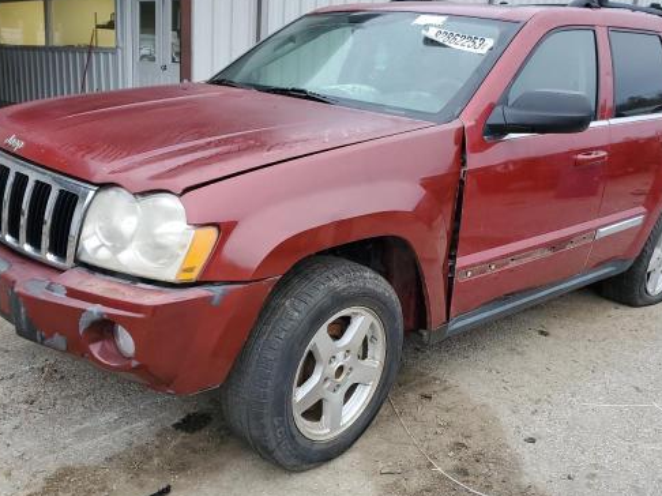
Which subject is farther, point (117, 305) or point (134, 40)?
point (134, 40)

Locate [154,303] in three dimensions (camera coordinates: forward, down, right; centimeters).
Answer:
(214, 17, -53)

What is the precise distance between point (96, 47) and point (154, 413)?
32.7 ft

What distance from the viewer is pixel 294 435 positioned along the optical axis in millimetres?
2618

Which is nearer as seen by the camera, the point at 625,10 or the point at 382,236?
the point at 382,236

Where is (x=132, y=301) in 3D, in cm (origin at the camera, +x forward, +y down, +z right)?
(215, 16, -60)

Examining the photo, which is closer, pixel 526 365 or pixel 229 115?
pixel 229 115

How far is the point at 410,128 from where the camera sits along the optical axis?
2.82m

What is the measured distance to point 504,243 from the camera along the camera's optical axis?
129 inches

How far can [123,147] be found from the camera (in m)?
2.48

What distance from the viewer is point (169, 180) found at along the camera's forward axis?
7.32ft

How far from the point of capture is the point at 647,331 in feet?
14.8

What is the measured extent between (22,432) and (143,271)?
3.77 ft

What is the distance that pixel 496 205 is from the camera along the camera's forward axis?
124 inches

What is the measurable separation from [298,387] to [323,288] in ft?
1.34

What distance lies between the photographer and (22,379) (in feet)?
10.8

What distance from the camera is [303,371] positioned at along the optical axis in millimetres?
2755

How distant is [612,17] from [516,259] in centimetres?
154

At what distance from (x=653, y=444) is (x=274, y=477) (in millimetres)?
1666

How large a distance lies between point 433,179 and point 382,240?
316 millimetres

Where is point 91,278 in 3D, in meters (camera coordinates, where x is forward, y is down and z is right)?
(2.26, 0.10, -0.76)

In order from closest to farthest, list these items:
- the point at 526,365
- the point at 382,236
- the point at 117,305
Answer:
the point at 117,305, the point at 382,236, the point at 526,365

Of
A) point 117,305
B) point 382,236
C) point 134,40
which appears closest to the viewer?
point 117,305
